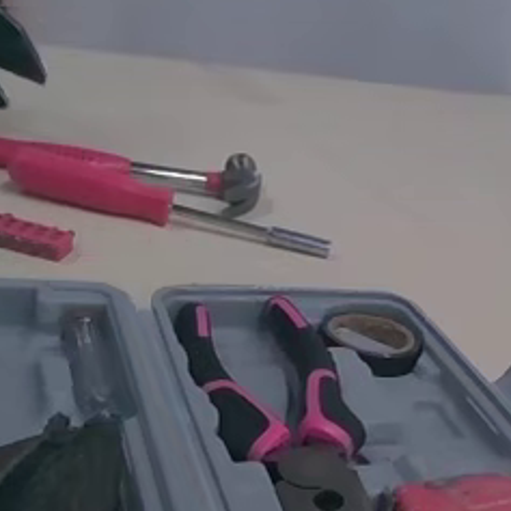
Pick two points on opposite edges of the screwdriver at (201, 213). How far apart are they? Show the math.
True span ≈ 16.6 cm
Endpoints: (9, 165), (329, 245)
Span in the image = √((329 − 9)² + (245 − 165)²) = 330 px
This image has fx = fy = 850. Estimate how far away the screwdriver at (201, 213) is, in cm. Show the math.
Depth = focal length × true span / span in the image = 850 × 16.6 / 330 = 42.8 cm
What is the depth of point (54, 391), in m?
0.278
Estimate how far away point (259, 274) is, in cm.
42.0
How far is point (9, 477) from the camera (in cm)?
7.3
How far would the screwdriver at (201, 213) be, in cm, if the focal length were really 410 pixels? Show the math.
Depth = focal length × true span / span in the image = 410 × 16.6 / 330 = 20.6 cm
